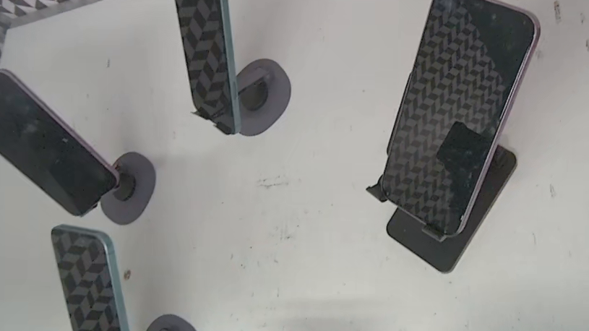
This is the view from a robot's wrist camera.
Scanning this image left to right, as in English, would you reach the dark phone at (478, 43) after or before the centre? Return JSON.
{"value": "after"}

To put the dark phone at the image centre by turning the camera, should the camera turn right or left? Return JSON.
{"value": "right"}

